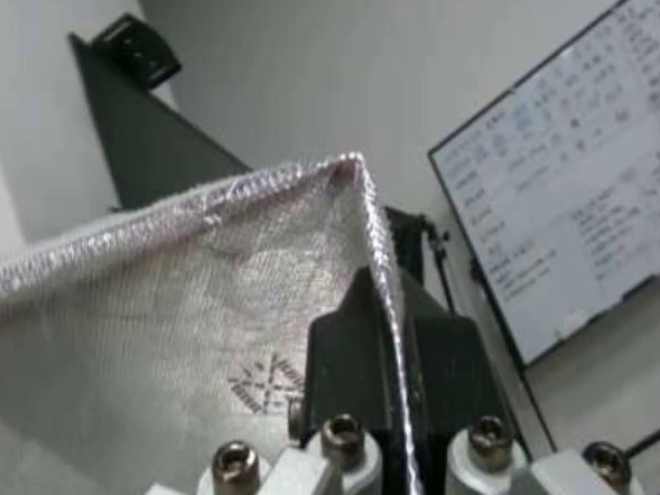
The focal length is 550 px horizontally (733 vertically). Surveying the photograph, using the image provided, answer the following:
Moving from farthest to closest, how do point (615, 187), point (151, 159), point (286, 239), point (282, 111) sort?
point (282, 111) → point (615, 187) → point (151, 159) → point (286, 239)

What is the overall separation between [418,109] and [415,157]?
18.0 centimetres

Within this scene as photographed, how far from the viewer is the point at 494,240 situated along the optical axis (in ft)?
8.130

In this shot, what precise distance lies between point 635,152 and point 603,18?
470 millimetres

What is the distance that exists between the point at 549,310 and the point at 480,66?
0.943 m

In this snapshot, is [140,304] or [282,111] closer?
[140,304]

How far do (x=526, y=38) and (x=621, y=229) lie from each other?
810 mm

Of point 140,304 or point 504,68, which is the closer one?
point 140,304

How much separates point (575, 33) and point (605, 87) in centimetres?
28.5

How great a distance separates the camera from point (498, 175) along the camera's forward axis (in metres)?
2.485

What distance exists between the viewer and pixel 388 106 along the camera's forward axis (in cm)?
277.1

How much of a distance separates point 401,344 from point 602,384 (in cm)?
287.3

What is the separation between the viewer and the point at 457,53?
2.700 m

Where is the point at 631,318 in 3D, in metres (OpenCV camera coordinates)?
(1.465, 0.260, 2.605)

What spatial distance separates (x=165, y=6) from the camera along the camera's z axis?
10.045 feet

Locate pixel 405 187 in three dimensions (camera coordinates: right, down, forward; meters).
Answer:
(0.378, -0.222, 2.742)

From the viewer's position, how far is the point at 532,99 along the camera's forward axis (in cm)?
246.7

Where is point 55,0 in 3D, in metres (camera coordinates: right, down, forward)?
(-0.626, -0.423, 1.269)

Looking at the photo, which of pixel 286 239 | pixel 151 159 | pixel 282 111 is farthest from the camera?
pixel 282 111

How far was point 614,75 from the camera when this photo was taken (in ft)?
7.885

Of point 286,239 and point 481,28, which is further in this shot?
point 481,28

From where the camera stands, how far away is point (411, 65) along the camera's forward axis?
2748 mm

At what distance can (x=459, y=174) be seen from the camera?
8.275 ft
